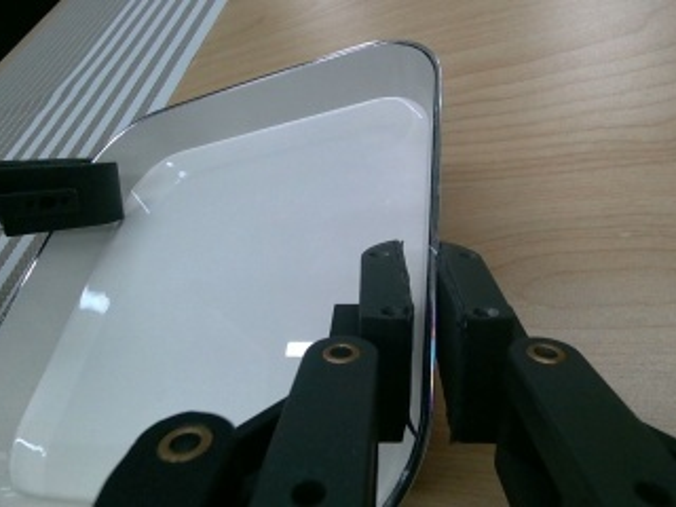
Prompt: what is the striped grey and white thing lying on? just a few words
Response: on the wooden table

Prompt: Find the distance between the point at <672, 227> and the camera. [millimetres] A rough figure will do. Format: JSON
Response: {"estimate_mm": 125}

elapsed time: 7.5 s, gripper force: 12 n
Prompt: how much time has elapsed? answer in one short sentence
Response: 7.5 s have elapsed.

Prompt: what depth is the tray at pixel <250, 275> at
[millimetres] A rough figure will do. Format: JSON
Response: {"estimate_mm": 166}

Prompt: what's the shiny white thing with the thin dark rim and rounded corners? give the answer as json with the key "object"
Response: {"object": "tray"}

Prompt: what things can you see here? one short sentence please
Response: there's a white tray, a striped grey and white mat, a wooden table and some black gripper parts.

